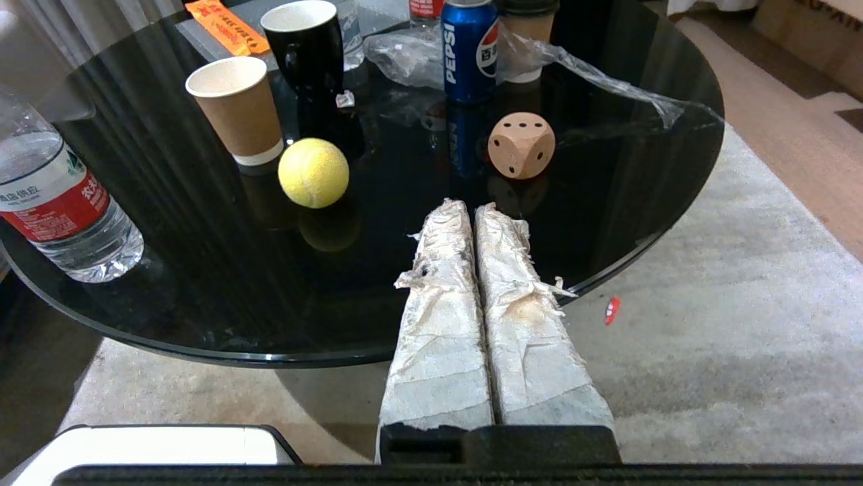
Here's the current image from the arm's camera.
[request] Can you estimate how wide the tan wood die seen at <520, 145> actually is? Tell me briefly.
[reply] 6.8 centimeters wide.
[request] How far is the tan wood die seen at <520, 145> from where the picture was taken? Answer in a sentence.
[reply] It's roughly 41.5 centimeters from the lens.
[request] Camera distance of the yellow-green tennis ball seen at <314, 173>? Answer in a sentence.
[reply] I'd estimate 39.6 centimeters.
